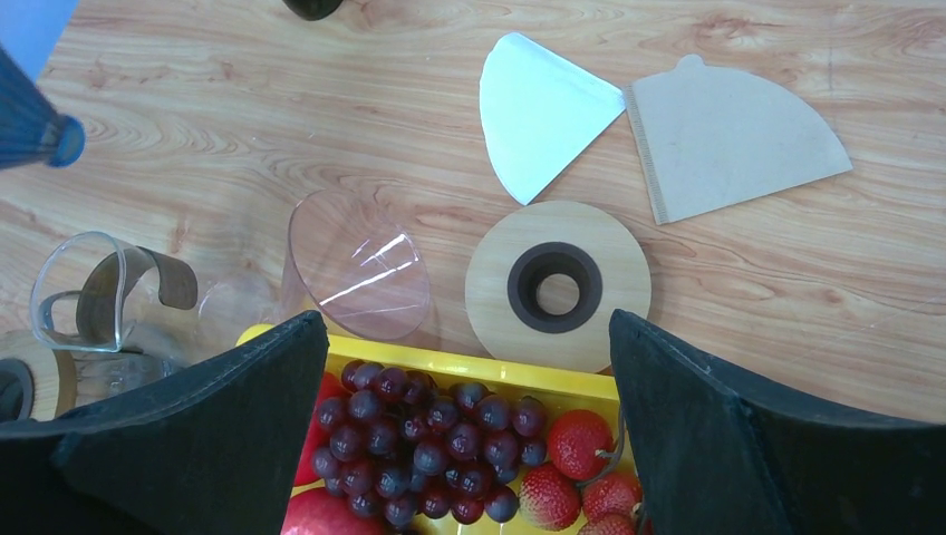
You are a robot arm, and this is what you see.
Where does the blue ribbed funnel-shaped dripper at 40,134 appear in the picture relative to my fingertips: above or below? In the picture, the blue ribbed funnel-shaped dripper at 40,134 is above the fingertips.
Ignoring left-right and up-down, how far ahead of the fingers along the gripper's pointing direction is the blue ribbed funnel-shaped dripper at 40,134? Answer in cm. 11.9 centimeters more.
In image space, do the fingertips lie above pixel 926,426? Yes.
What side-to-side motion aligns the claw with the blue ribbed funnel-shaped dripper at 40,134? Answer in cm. From here, 20.8 centimeters left.
